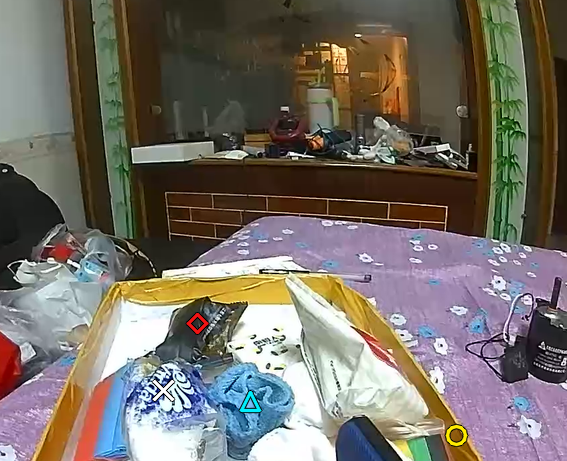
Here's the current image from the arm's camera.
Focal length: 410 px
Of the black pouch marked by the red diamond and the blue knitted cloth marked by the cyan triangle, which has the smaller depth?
the blue knitted cloth
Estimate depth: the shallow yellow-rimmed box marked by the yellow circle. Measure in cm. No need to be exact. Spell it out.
twenty centimetres
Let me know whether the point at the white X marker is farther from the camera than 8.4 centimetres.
yep
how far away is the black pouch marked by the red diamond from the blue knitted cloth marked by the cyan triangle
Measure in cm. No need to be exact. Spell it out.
ten centimetres
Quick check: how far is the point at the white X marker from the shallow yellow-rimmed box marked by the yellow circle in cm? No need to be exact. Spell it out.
seventeen centimetres
